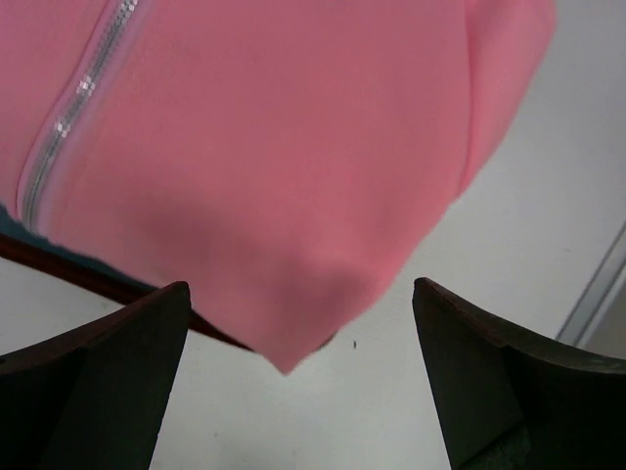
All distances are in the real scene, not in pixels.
The distance separating pixel (524, 281) and pixel (255, 380) is roughly 12.5 inches.
In the real scene, pixel (429, 248) and pixel (562, 264) are separated by 6.6 inches, point to point.
From the camera's viewpoint, the closer of pixel (255, 380) and pixel (42, 17) is pixel (42, 17).
Pixel (566, 326) and pixel (42, 17) are 21.9 inches apart.
Seen from the camera, pixel (562, 264) lies at a depth of 17.3 inches.
The camera depth at pixel (429, 248) is 16.1 inches.
In this image, the depth of pixel (524, 281) is roughly 17.1 inches.
